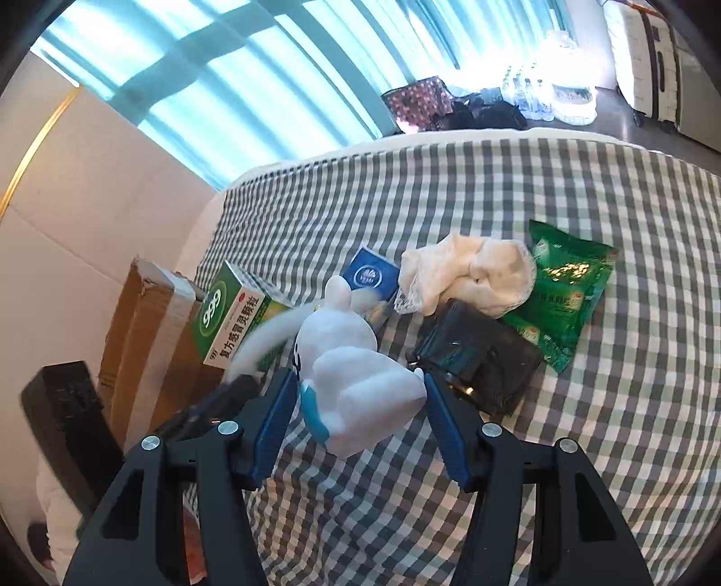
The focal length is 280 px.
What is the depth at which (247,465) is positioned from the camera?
0.207 ft

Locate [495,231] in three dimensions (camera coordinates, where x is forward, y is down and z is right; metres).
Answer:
(0.218, -0.058, 0.121)

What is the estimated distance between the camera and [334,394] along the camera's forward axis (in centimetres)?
10.1

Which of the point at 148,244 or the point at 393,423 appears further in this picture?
the point at 148,244

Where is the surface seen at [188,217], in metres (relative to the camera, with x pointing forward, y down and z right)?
(0.572, -0.200, -0.418)

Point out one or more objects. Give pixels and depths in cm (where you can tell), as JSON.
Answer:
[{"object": "checked cloth", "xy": [586, 405]}, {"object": "green box", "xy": [230, 315], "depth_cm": 24.7}, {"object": "plush toy", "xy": [355, 378], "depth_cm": 10.3}]

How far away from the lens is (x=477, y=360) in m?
0.16

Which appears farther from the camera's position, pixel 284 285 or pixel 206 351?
pixel 284 285

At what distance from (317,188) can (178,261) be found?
18.09 inches

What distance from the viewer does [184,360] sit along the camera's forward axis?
12.01 inches

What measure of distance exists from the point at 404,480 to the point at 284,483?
13.4 cm

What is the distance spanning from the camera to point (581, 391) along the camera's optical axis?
131 mm

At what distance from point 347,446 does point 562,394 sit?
0.15 meters

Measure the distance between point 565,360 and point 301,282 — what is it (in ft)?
0.94

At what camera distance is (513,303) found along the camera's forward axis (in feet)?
0.55

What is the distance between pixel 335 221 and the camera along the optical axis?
0.34 meters

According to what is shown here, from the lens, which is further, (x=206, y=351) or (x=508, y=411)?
(x=206, y=351)

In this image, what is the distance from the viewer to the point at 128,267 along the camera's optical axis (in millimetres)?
500
